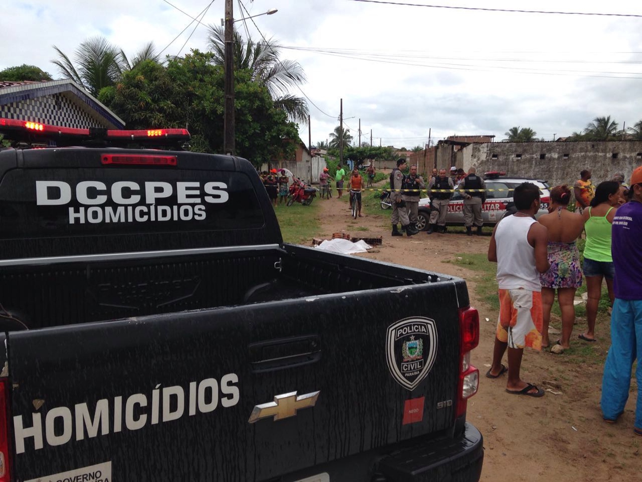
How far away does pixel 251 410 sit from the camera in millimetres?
1625

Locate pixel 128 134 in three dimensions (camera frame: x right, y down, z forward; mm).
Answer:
(-1437, -794, 3678)

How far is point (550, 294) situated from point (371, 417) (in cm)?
394

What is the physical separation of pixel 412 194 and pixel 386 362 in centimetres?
1193

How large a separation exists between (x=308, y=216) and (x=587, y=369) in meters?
14.1

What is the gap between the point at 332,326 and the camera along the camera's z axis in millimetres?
1781

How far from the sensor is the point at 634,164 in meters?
23.9

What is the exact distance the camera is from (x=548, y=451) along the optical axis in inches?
137

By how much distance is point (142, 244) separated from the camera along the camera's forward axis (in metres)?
3.00

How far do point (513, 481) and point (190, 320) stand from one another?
2604mm

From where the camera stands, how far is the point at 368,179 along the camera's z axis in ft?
120

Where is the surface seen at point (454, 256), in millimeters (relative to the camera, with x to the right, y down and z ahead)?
(2940, 333, 10867)

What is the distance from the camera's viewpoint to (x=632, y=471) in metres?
3.22

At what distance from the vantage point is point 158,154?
3.02m

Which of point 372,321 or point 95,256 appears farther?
point 95,256

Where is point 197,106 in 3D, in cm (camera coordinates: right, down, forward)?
(-474, -514, 1891)

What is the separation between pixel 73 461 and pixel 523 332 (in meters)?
3.58

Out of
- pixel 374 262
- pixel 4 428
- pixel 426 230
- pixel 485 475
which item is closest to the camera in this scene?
pixel 4 428

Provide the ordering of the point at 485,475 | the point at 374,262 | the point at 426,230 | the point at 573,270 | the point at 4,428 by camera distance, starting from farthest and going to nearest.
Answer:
1. the point at 426,230
2. the point at 573,270
3. the point at 485,475
4. the point at 374,262
5. the point at 4,428

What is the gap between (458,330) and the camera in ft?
6.97

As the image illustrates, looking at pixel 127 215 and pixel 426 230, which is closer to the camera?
pixel 127 215

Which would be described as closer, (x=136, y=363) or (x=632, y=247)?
(x=136, y=363)

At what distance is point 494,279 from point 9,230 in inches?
300
